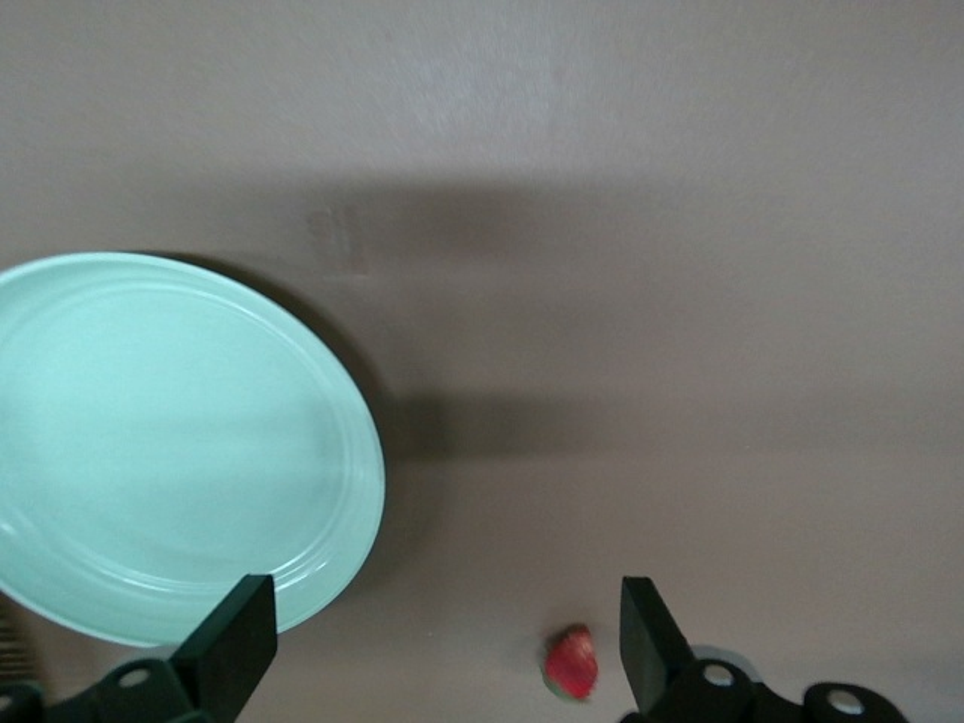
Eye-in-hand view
The horizontal direction the strawberry @ [570, 669] must move in the image to reach the plate @ [189, 443] is left.
In this shot, the vertical image direction of the plate @ [189, 443] with respect to the strawberry @ [570, 669] is up.
